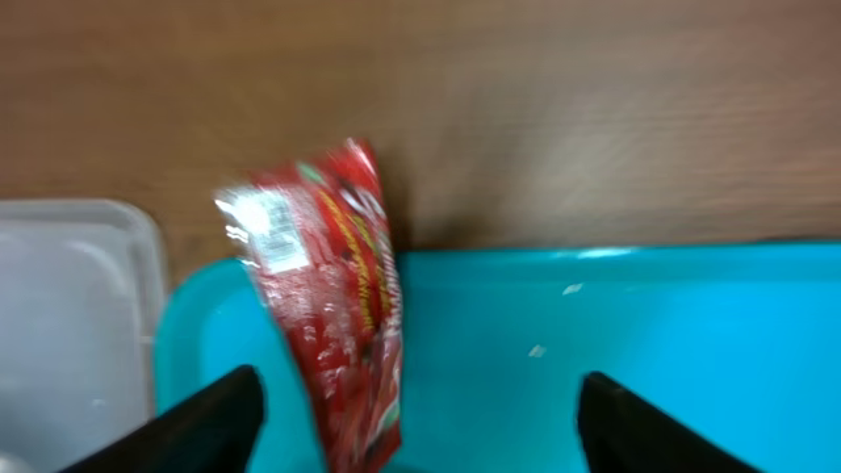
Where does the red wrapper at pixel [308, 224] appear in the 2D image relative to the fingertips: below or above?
above
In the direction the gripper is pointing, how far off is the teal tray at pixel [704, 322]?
0.072 metres
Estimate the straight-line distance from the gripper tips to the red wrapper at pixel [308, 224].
0.090 metres
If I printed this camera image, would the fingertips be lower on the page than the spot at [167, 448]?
no
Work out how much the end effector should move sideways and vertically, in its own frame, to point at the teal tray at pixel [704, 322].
0.119 metres right; 0.037 metres down
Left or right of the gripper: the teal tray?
right
